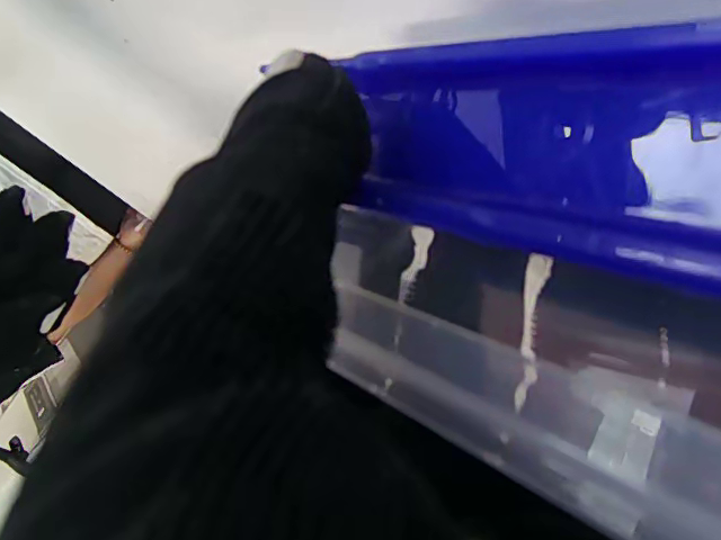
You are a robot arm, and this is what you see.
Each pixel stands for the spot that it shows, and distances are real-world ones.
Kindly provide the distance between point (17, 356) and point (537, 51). The distance is about 22.6 cm.
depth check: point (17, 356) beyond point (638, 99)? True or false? True
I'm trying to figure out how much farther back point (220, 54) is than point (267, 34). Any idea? by 3.1 cm
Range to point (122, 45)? 24.8 cm, roughly.
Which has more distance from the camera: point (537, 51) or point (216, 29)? Point (216, 29) is the more distant one.
